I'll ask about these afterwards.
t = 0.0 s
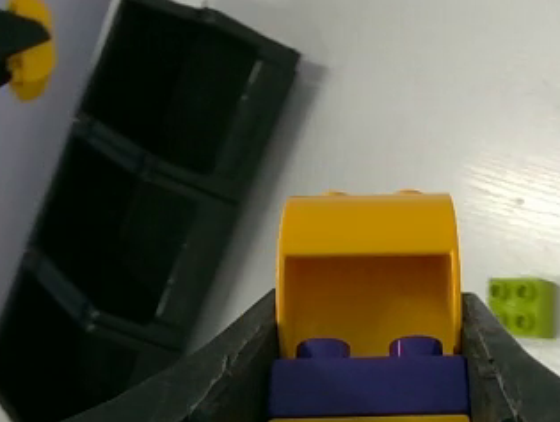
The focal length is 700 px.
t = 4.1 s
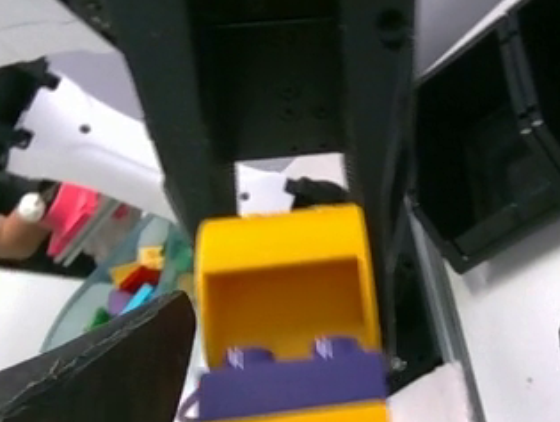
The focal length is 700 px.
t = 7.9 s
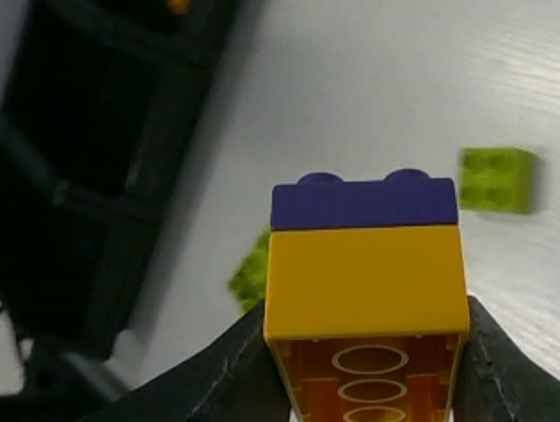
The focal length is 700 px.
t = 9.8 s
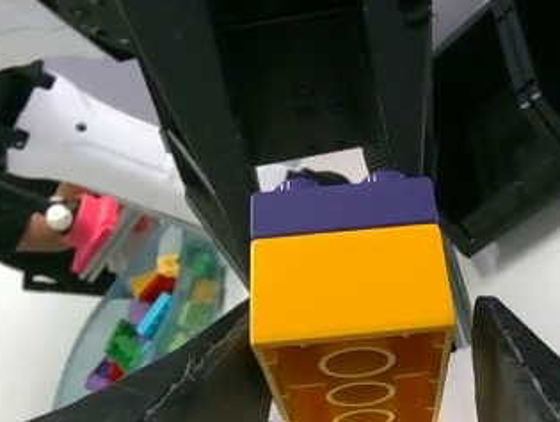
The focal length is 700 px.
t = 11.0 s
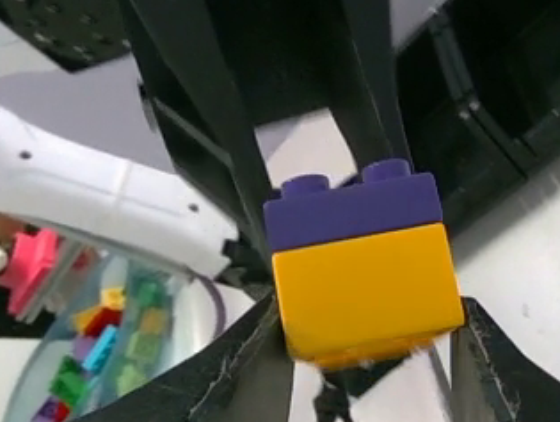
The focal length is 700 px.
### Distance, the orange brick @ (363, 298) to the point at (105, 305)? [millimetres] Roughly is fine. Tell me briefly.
About 957 mm apart.

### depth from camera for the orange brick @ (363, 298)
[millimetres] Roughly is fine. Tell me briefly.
122 mm or so.

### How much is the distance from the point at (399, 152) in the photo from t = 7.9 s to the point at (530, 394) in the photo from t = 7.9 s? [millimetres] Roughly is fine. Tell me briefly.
About 320 mm.

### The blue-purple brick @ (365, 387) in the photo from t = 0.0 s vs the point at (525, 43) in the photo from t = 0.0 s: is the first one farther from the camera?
no

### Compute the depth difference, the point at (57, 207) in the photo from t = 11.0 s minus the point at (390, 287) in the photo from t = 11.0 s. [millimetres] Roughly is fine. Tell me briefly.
411 mm behind.

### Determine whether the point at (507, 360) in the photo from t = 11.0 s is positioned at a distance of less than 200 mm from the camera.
yes

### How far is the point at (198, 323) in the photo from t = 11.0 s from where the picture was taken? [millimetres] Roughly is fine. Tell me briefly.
It's 894 mm away.

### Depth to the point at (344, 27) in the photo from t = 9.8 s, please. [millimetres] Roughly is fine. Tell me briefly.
I'd say 189 mm.

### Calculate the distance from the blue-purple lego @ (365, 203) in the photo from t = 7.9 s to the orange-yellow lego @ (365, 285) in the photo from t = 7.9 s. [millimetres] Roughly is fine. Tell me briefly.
approx 15 mm

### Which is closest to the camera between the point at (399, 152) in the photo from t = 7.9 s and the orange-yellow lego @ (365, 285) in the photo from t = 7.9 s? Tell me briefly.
That's the orange-yellow lego @ (365, 285) in the photo from t = 7.9 s.

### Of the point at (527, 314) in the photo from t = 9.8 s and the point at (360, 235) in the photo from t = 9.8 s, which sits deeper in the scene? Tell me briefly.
I think the point at (527, 314) in the photo from t = 9.8 s.

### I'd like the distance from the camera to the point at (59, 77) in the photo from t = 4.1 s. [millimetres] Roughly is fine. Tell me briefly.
It's 509 mm away.

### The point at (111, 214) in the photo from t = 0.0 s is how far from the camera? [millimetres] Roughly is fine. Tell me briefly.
I'd say 668 mm.

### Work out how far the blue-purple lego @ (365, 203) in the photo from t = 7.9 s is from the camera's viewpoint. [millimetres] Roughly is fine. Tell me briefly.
Close to 118 mm.

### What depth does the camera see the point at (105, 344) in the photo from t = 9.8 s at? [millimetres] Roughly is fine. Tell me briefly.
Somewhere near 1102 mm.

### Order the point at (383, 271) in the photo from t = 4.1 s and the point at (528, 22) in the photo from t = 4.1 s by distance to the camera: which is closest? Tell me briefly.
Closer: the point at (383, 271) in the photo from t = 4.1 s

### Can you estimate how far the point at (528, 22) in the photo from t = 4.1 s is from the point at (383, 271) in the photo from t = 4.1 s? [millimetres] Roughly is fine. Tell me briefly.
Just about 452 mm.

